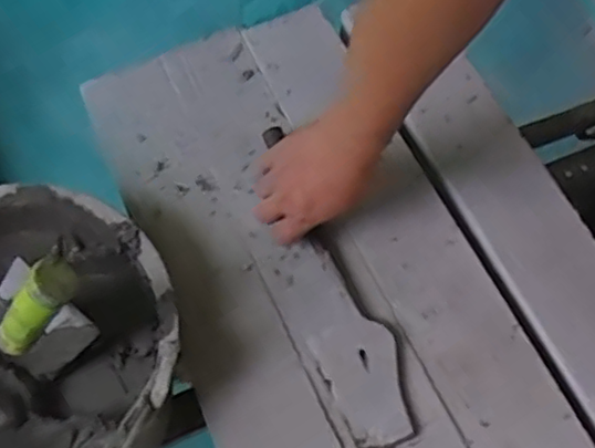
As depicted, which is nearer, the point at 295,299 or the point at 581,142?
the point at 295,299

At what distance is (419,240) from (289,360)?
177mm

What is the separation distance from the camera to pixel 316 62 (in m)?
0.801

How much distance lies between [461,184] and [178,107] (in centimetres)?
32.2

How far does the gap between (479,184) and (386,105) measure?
0.255 metres

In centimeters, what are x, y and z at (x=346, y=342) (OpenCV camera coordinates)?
(4.5, 10.7, 64.1)

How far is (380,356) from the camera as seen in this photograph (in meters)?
0.632

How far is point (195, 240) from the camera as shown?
0.707m

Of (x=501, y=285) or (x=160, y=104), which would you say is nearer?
(x=501, y=285)

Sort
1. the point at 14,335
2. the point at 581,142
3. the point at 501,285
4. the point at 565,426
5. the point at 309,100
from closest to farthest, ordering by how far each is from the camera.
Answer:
the point at 14,335 < the point at 565,426 < the point at 501,285 < the point at 309,100 < the point at 581,142

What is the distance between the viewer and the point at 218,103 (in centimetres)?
79.1

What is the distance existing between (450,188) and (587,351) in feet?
0.669

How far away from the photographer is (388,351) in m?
0.634

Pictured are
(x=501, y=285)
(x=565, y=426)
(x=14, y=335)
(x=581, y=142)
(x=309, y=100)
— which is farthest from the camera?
(x=581, y=142)

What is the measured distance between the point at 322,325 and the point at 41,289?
0.871 feet

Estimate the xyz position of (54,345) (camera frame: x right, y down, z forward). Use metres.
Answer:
(-0.229, 0.115, 0.660)

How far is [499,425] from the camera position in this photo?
0.613 meters

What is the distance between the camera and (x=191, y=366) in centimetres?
63.7

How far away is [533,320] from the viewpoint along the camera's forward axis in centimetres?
65.6

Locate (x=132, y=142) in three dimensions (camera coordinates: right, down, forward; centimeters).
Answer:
(-18.0, -8.9, 76.5)

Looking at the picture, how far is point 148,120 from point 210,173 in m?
0.103

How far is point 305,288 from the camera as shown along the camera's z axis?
677mm

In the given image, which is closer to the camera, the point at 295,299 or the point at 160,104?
the point at 295,299
